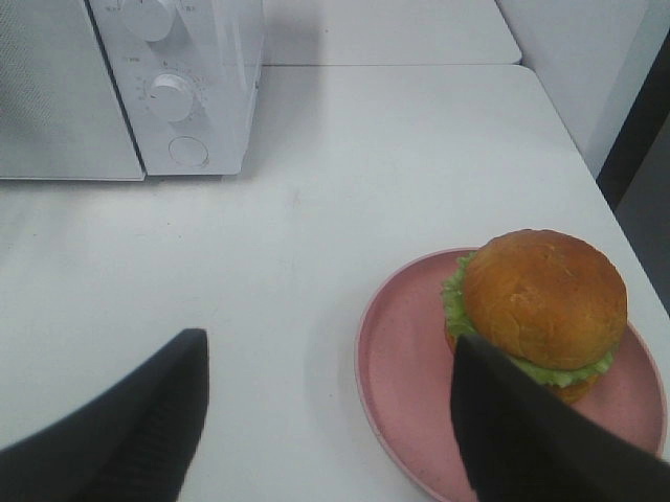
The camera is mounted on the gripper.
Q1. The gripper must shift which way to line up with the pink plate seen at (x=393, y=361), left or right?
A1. That's right.

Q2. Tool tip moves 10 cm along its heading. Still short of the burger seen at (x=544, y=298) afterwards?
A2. yep

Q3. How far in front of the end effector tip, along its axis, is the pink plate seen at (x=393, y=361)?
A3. The pink plate seen at (x=393, y=361): 8.1 in.

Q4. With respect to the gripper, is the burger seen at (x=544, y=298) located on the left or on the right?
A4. Right for the burger seen at (x=544, y=298).

